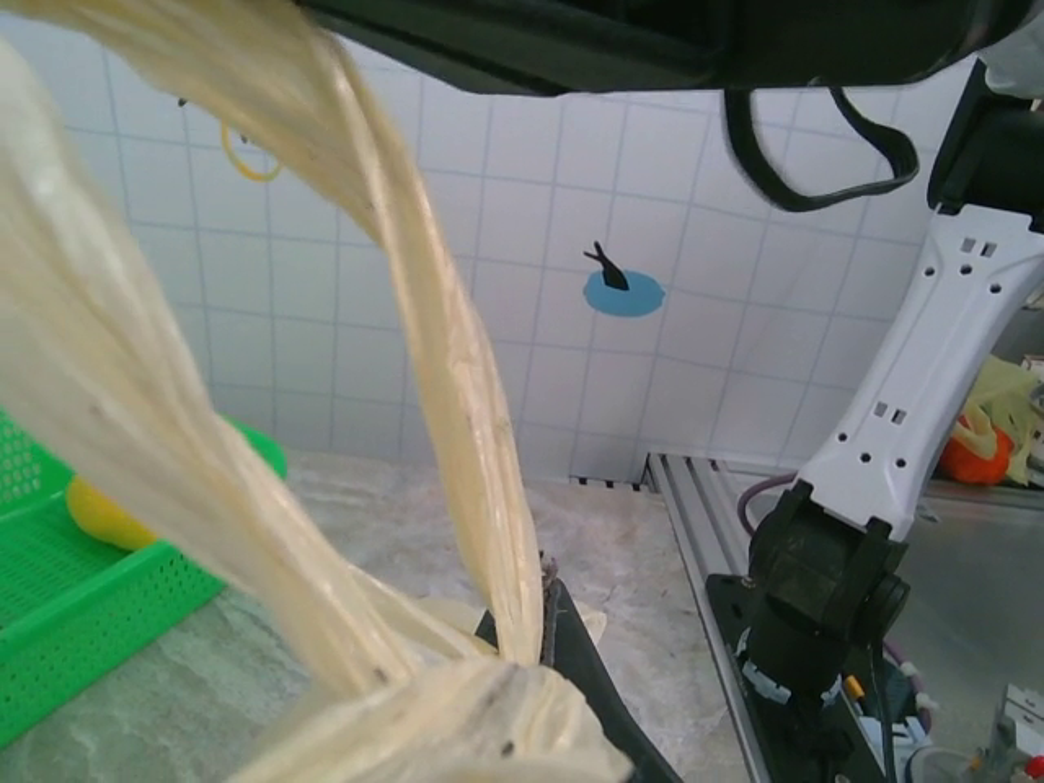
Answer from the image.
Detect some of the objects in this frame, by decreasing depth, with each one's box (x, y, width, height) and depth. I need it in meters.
blue round wall hook: [584, 241, 82, 77], 0.670 m
yellow fruit: [65, 476, 92, 75], 0.464 m
green plastic basket: [0, 411, 287, 336], 0.316 m

